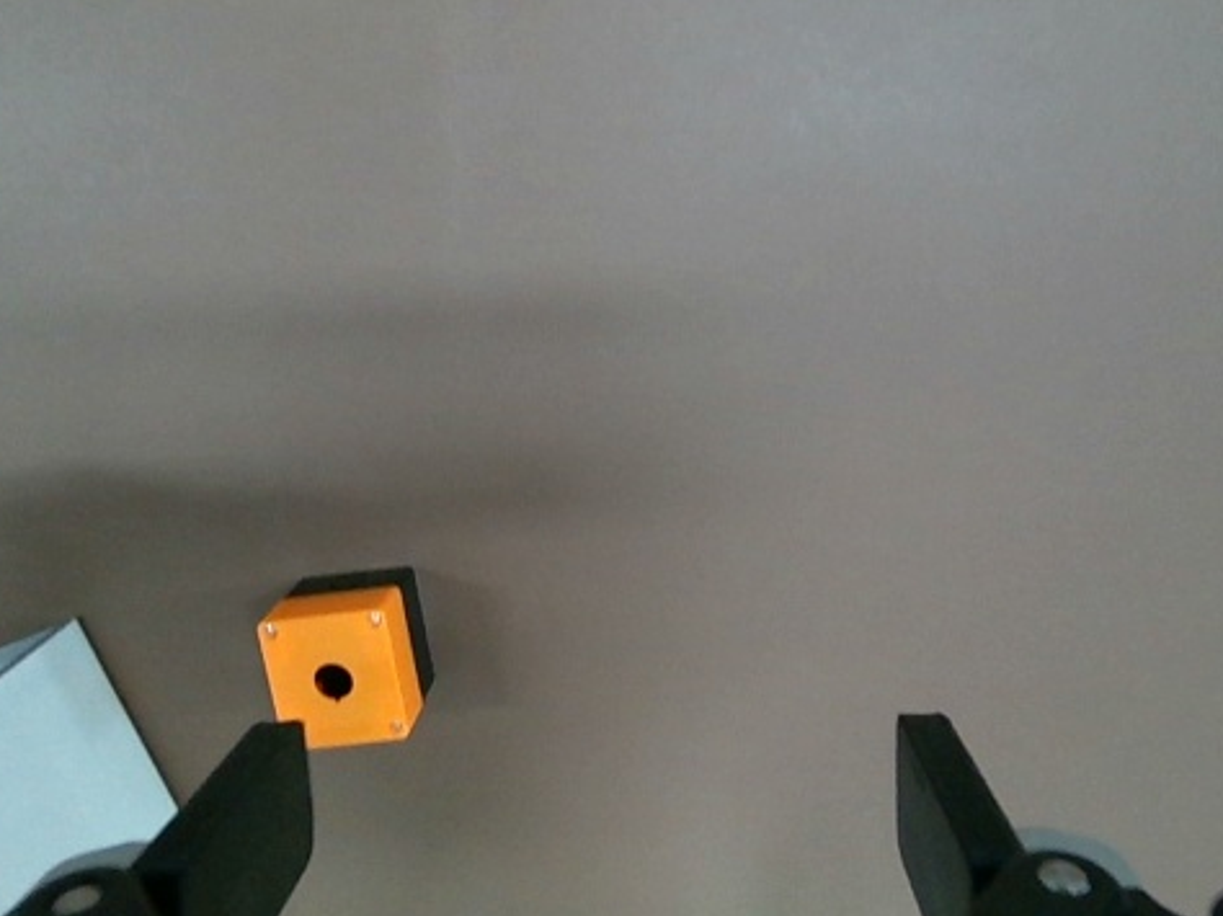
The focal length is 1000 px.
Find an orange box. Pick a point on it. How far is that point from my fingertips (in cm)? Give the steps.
Where the fingertips would meet: at (603, 731), depth ≈ 16.4 cm
Orange box: at (344, 641), depth ≈ 54.4 cm
Ahead = object depth - fingertip depth = 54.4 - 16.4 = 38.0 cm
Right of the fingertips ≈ -16.6 cm
Down from the fingertips ≈ 8.9 cm
Straight-line distance = √(ahead² + right² + down²) = √(38.0² + (-16.6)² + 8.9²) = 42.4 cm
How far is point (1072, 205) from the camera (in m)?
0.553
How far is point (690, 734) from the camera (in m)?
0.620
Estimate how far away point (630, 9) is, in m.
0.536
